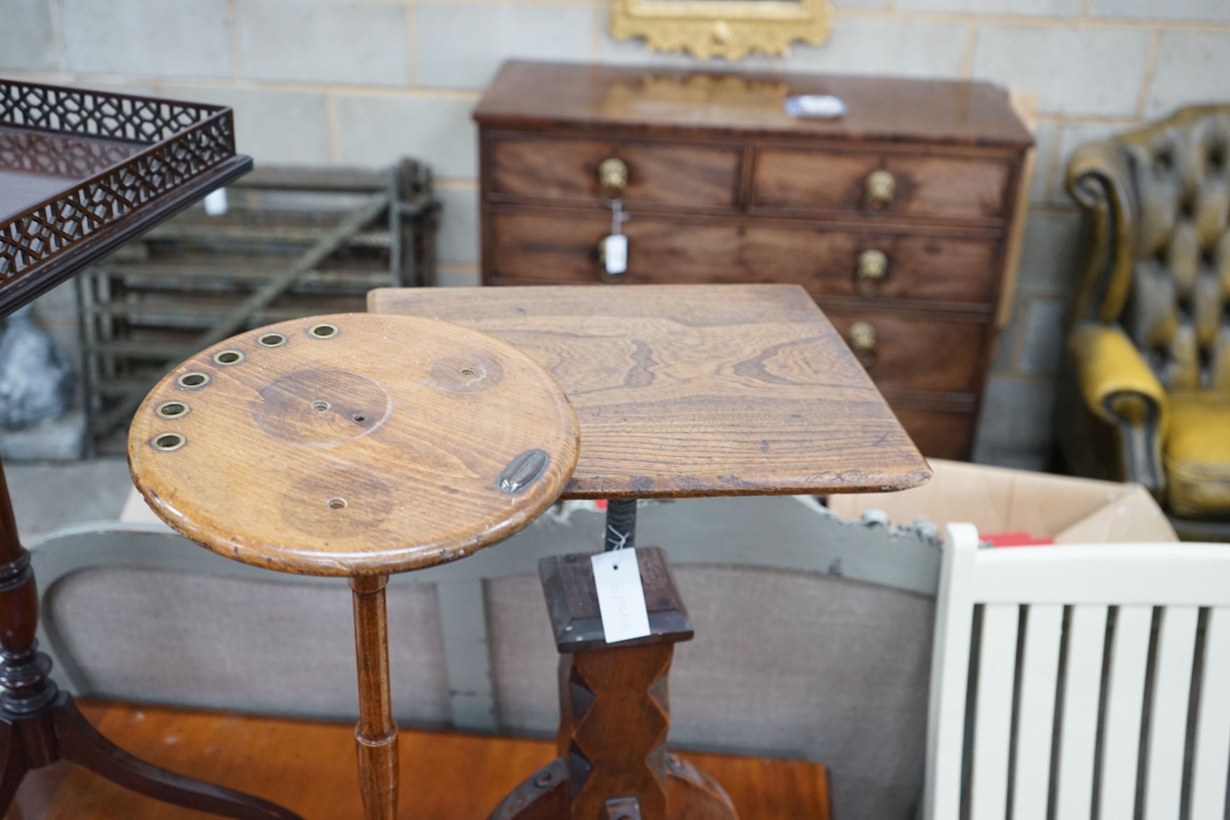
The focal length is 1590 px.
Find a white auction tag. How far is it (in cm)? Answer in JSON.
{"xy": [620, 595], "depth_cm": 148.6}
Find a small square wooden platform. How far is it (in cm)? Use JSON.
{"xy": [693, 389], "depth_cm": 142.0}
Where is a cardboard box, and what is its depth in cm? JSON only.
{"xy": [1021, 505], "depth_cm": 208.4}
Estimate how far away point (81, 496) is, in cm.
272.0
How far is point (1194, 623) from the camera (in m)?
1.623
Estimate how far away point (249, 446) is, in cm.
128.6
